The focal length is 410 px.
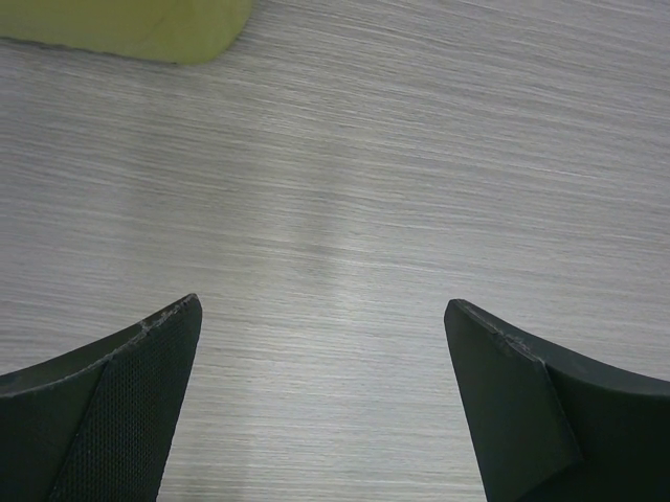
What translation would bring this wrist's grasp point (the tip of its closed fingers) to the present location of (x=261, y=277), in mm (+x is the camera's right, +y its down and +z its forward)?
(-59, 2, 194)

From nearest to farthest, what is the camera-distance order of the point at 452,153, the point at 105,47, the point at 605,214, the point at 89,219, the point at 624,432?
1. the point at 624,432
2. the point at 105,47
3. the point at 89,219
4. the point at 452,153
5. the point at 605,214

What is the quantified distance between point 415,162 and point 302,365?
0.20 meters

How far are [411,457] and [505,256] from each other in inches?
7.90

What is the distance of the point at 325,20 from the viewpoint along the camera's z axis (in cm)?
34.2

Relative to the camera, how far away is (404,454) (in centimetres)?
36.8

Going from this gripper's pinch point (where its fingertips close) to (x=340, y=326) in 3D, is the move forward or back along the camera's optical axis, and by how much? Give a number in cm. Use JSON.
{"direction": "forward", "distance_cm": 20.5}

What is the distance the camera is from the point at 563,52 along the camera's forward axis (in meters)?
0.37

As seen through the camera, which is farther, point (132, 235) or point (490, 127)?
point (490, 127)

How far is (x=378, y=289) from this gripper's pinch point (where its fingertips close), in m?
0.21

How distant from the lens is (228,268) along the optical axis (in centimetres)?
33.9

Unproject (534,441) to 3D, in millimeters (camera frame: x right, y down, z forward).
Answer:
(42, 40, 86)

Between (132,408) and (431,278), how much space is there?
300 mm

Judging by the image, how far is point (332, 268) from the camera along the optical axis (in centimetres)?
35.2

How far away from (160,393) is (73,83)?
0.31 meters

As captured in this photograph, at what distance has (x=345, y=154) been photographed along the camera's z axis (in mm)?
349

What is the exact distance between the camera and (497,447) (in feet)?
0.34

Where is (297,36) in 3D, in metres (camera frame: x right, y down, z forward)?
(-0.032, -0.180, 0.339)

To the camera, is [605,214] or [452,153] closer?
[452,153]

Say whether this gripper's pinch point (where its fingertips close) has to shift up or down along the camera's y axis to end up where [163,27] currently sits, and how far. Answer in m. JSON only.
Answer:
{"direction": "up", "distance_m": 0.160}

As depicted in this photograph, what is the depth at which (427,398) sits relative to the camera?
369 mm

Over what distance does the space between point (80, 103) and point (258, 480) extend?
34.1 centimetres

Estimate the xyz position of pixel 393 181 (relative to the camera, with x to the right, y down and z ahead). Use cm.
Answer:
(4.9, -6.2, 35.6)

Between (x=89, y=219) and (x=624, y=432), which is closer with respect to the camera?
(x=624, y=432)

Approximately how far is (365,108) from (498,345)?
0.942ft

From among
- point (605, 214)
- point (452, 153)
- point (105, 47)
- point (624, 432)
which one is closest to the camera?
point (624, 432)

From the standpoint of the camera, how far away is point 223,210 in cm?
33.6
